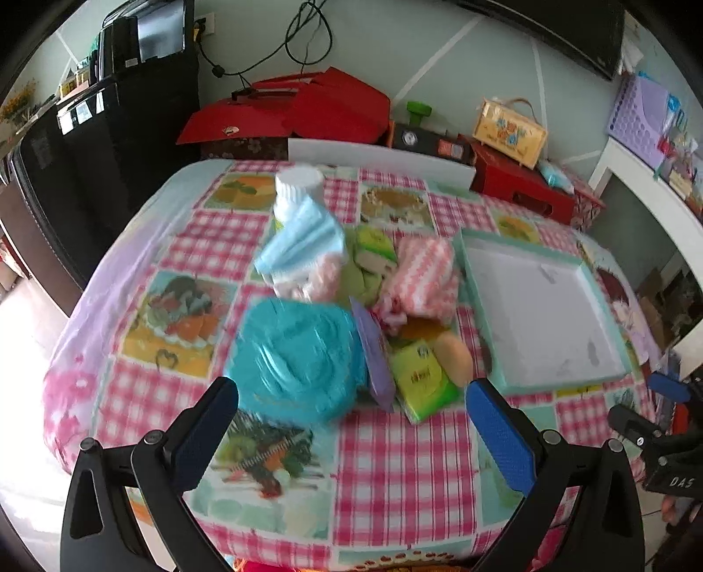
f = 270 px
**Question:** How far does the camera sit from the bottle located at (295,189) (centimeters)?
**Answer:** It's about 24.1 cm away.

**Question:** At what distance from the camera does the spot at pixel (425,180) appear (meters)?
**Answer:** Somewhere near 0.470 m.

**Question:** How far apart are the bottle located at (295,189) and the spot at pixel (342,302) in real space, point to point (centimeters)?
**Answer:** 11.9 cm

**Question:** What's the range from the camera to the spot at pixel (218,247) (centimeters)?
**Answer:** 31.1 cm.

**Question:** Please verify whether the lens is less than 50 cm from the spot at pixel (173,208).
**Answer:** yes

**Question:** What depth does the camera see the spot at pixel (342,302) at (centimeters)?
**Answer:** 25.9 cm.

